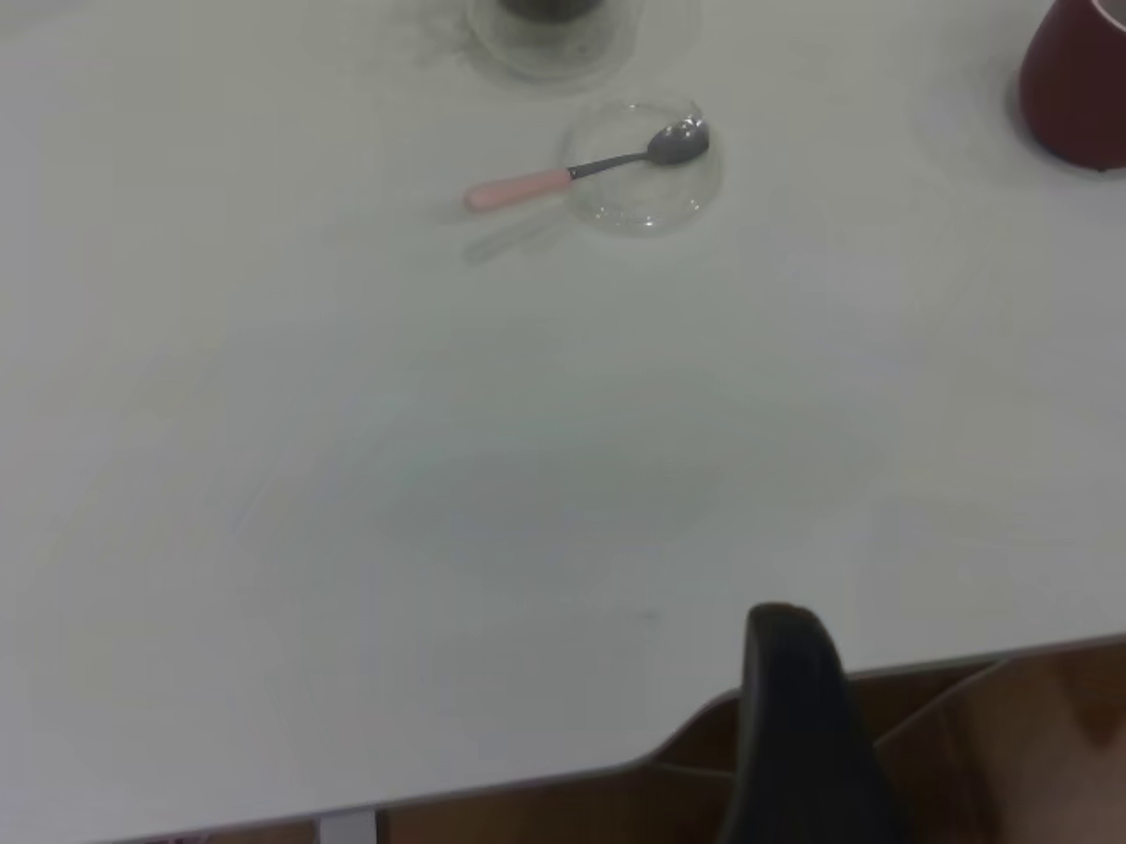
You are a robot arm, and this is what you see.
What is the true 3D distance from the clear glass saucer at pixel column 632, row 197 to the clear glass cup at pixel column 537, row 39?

10.7 centimetres

